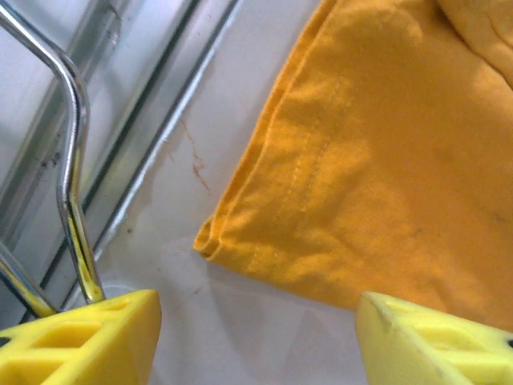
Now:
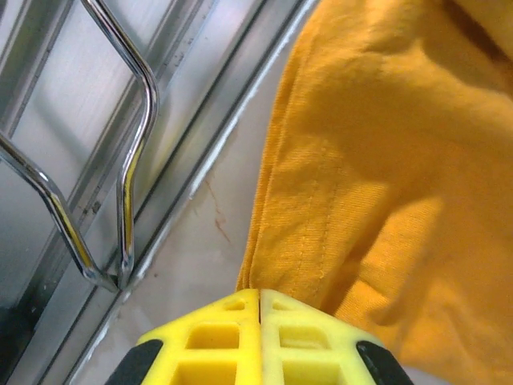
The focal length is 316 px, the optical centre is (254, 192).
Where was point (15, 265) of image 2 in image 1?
out of view
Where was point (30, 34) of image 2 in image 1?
out of view
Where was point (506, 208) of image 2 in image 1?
[477, 147]
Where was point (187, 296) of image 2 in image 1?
[164, 252]
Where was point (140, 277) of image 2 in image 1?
[113, 233]
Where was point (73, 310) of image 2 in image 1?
[35, 275]
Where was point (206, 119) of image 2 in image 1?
[180, 49]
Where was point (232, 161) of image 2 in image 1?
[209, 99]
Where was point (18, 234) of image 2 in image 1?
out of view
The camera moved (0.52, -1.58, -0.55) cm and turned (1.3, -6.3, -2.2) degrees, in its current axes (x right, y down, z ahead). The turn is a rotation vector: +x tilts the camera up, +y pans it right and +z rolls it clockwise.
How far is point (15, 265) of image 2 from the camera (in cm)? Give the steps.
Same point in image 1: out of view, so can't triangulate
Depth ~ 10.1 cm
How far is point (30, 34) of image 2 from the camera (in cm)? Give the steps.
Same point in image 1: out of view, so can't triangulate
Depth ~ 8.1 cm
